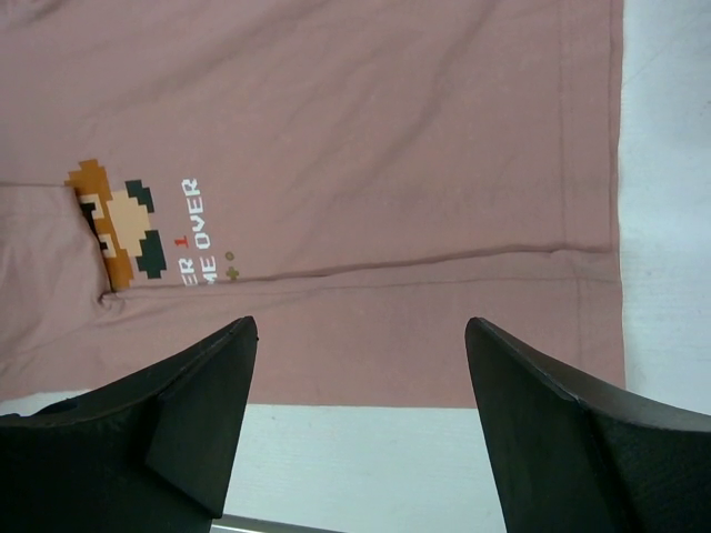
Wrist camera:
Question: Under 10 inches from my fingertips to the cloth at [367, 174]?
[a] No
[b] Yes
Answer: [b]

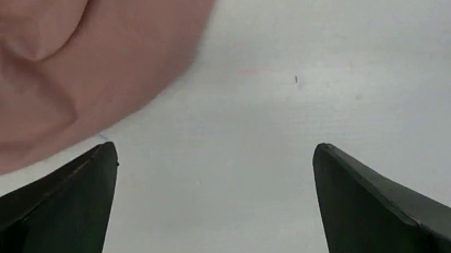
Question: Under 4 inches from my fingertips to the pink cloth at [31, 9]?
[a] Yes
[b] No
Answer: [b]

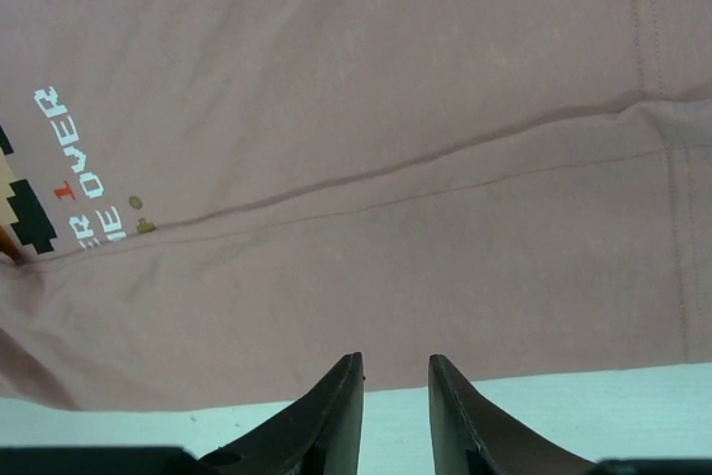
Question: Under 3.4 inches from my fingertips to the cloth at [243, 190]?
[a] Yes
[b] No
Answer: [b]

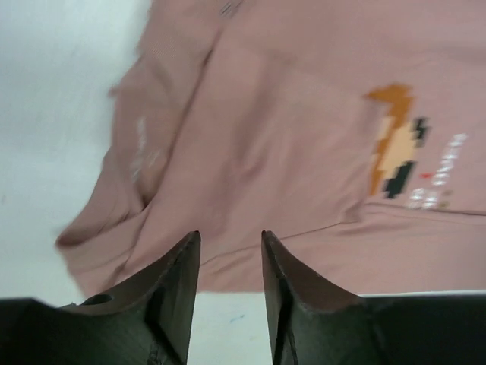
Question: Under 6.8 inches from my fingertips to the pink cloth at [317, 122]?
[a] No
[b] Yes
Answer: [b]

